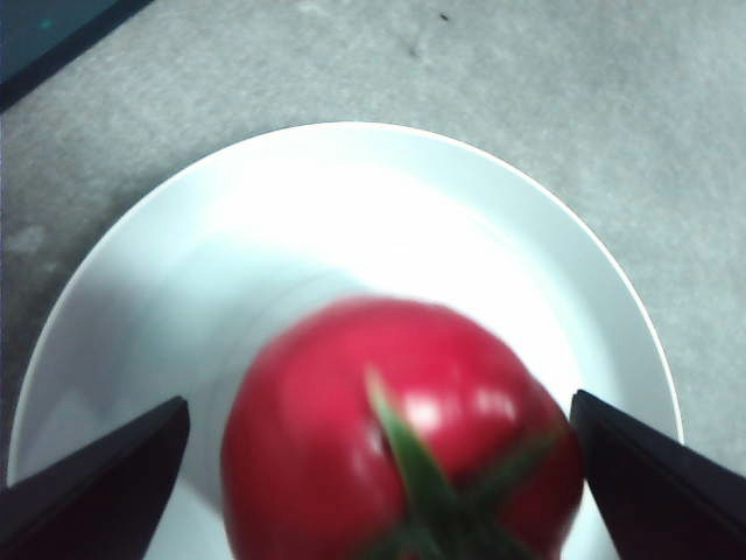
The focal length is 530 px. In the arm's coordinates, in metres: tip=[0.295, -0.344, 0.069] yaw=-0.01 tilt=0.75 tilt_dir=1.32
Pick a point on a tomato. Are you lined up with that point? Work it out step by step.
Tomato: at (384, 466)
Spot straight below the gripper: (385, 407)
Offset right in the image ~ -0.007 m
Offset up in the image ~ -0.013 m
Image right, in the arm's axes = (cos(yaw), sin(yaw)) = (cos(-0.01), sin(-0.01)) = (1.000, -0.010)
Image up, in the arm's axes = (-sin(yaw), cos(yaw)) = (0.010, 1.000)
Move = offset right * image right + offset up * image up = -0.007 * (1.000, -0.010) + (-0.013) * (0.010, 1.000) = (-0.007, -0.013) m
New position = tip + move = (0.295, -0.344) + (-0.007, -0.013) = (0.288, -0.357) m
Length of the move = sqrt((-0.007)**2 + (-0.013)**2) = 0.015 m
Lined up (within 0.02 m)? 0.015 < 0.02, so yes
